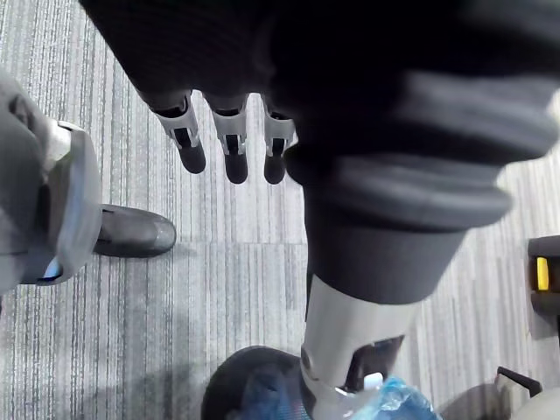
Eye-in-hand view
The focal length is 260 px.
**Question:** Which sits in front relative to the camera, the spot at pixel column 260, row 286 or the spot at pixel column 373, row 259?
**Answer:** spot at pixel column 373, row 259

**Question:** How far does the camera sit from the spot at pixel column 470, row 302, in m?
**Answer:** 0.722

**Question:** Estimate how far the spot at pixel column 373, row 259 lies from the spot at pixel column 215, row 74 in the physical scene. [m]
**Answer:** 0.063

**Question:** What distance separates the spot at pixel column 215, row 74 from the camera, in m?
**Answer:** 0.070

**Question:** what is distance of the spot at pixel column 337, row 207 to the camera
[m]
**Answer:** 0.061

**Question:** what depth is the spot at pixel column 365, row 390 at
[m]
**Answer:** 0.082

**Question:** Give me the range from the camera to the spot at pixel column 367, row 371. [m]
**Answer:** 0.081

